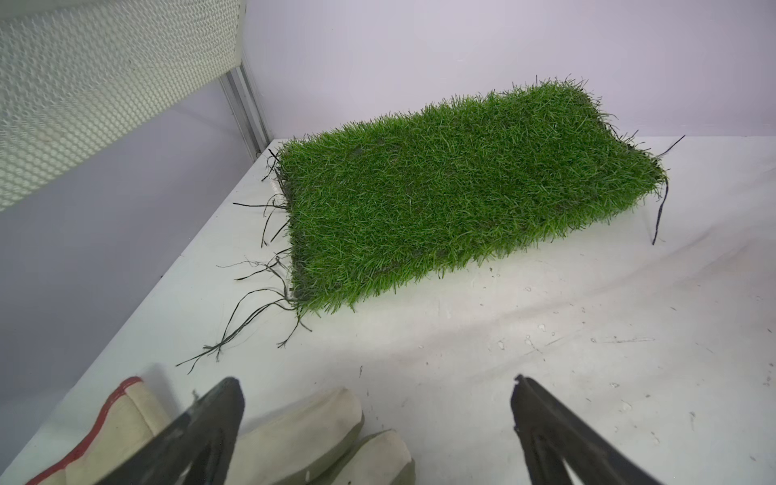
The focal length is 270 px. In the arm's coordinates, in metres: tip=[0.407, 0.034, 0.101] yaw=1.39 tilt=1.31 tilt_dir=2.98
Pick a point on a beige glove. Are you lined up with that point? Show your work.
Beige glove: at (294, 433)
Where the gripper would land if it went straight down: (395, 446)
Error right in the picture ≈ -0.052 m
Error up in the picture ≈ 0.004 m
Picture right, in the arm's axes = (cos(yaw), sin(yaw)) = (cos(1.39), sin(1.39)) = (0.180, 0.984)
Picture up, in the arm's axes = (-sin(yaw), cos(yaw)) = (-0.984, 0.180)
Move = error right × picture right + error up × picture up = -0.052 × (0.180, 0.984) + 0.004 × (-0.984, 0.180) = (-0.013, -0.050) m
Goal = tip + move = (0.407, 0.034) + (-0.013, -0.050) = (0.394, -0.016) m
Distance to move = √((-0.013)² + (-0.050)²) = 0.052 m
Lined up (within 0.02 m)? 0.052 ≥ 0.02, so no
